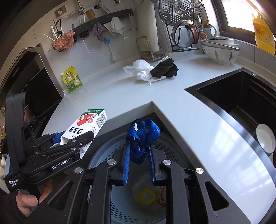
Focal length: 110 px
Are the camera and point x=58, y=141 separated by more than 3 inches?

Yes

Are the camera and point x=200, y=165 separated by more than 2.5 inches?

Yes

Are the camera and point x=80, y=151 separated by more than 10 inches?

No

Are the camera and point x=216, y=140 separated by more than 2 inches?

Yes

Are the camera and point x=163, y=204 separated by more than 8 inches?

Yes

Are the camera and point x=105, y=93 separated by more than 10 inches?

Yes

